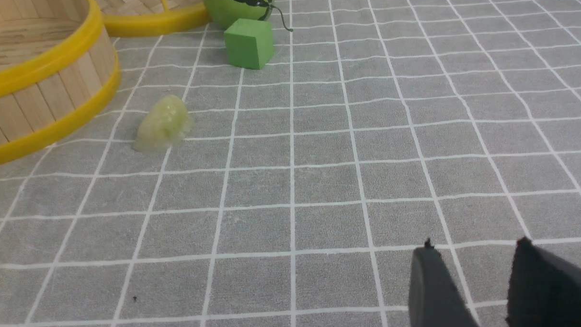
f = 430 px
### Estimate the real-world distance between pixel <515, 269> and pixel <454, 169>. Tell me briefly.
I'd say 22.2 cm.

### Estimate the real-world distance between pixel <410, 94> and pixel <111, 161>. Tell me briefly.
I'd say 25.7 cm.

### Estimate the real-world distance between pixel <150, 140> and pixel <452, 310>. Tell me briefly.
I'd say 30.5 cm.

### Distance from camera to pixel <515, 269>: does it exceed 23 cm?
No

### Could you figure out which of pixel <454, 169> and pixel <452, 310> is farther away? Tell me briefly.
Pixel <454, 169> is farther.

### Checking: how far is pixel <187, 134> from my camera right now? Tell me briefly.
Its depth is about 36.4 cm.

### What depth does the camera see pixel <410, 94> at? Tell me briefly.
Looks like 38.9 cm.

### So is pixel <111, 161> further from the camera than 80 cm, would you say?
No

